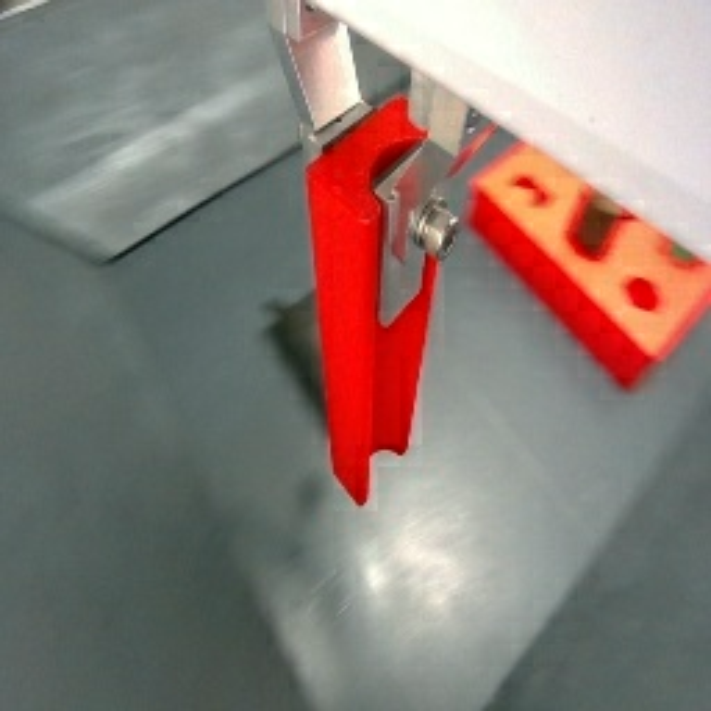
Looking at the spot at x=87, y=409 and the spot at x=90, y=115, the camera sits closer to the spot at x=87, y=409.
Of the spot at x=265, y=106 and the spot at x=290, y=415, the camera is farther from the spot at x=265, y=106.
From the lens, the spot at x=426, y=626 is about 35.1 cm away.
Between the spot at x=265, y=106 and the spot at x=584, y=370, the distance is 45.0 cm.
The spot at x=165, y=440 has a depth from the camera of 39.6 cm.
